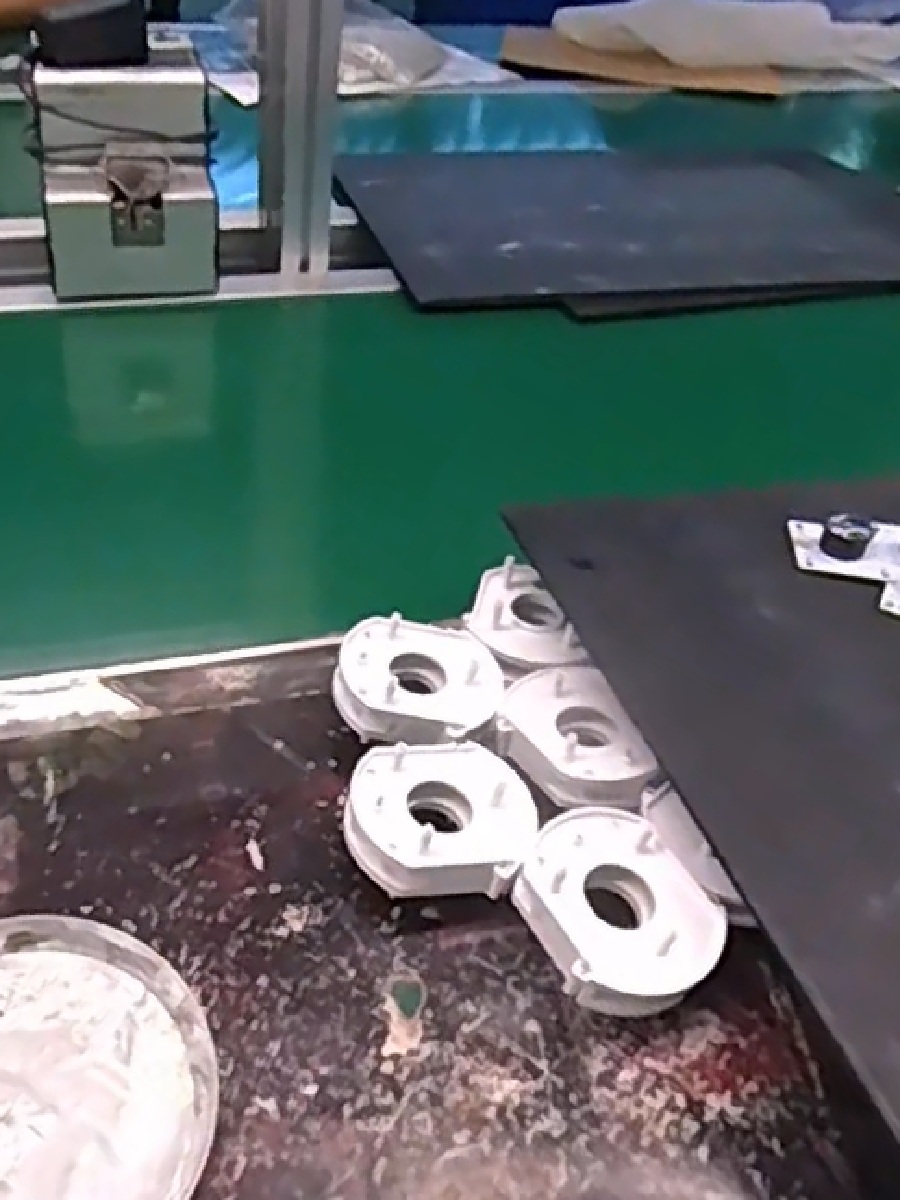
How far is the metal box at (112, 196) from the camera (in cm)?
79.4
